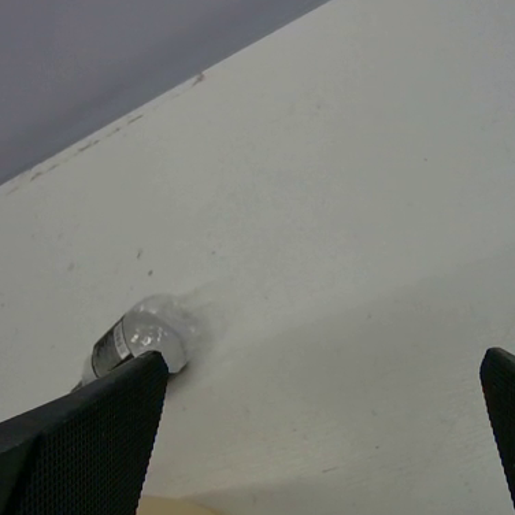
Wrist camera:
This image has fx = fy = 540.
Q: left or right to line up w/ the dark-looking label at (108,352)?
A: Going by the photo, left.
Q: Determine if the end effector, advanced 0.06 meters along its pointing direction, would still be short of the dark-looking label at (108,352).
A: Yes.
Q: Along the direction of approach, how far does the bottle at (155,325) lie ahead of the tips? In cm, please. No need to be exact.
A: It's 16 centimeters.
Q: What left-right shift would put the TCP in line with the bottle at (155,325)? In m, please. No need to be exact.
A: It's 0.13 meters to the left.
